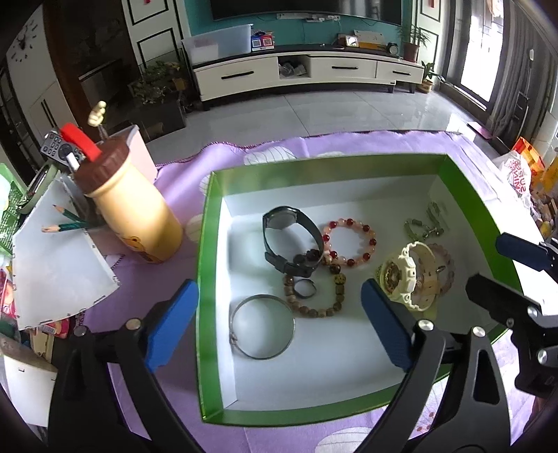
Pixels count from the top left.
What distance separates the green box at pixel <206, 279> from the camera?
About 0.142 metres
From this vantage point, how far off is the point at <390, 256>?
About 0.202 metres
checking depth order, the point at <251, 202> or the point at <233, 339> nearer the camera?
The point at <233, 339>
